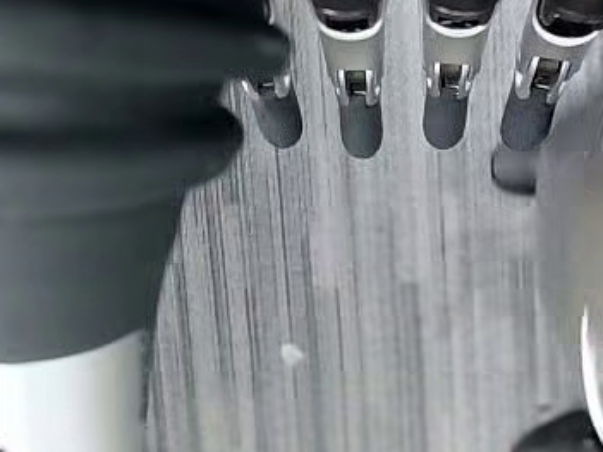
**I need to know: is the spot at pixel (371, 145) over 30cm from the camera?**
no

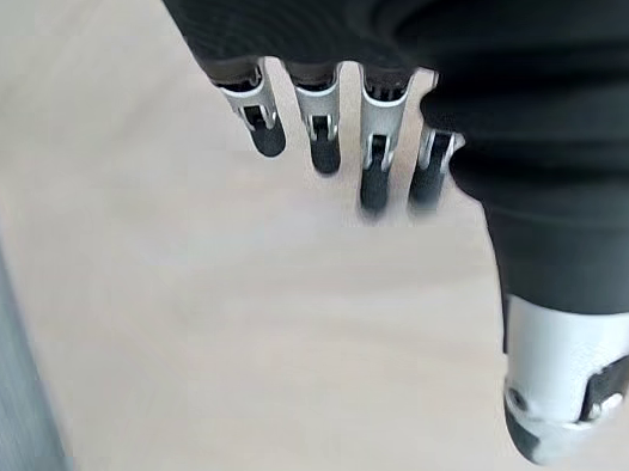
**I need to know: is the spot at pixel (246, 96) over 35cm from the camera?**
no

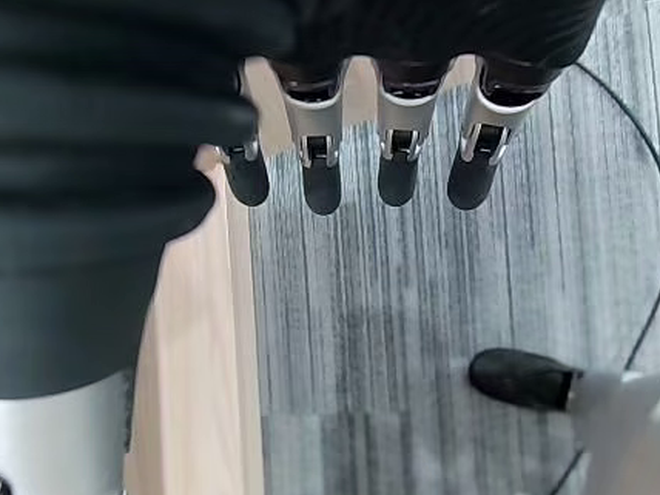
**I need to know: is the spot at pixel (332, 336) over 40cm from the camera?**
yes

